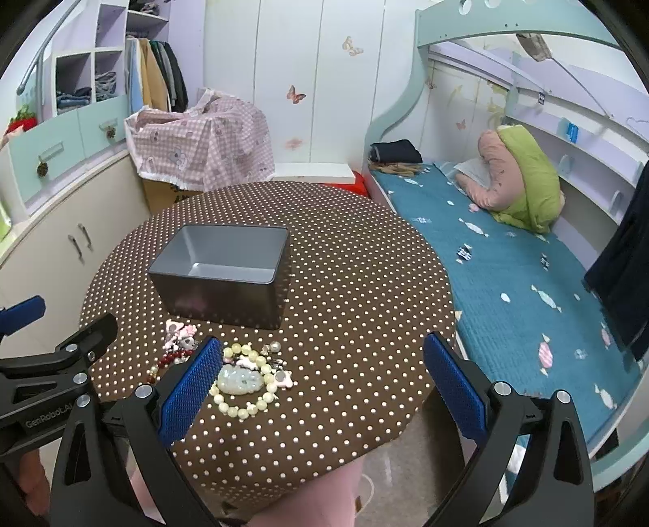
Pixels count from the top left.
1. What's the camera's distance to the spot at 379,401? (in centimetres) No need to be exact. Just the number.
20
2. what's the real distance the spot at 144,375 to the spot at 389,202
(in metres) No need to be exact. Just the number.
1.24
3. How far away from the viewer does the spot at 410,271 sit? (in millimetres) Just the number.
337
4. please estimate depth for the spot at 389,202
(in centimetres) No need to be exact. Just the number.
122
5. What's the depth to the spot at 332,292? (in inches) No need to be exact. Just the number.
12
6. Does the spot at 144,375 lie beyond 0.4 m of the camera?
no
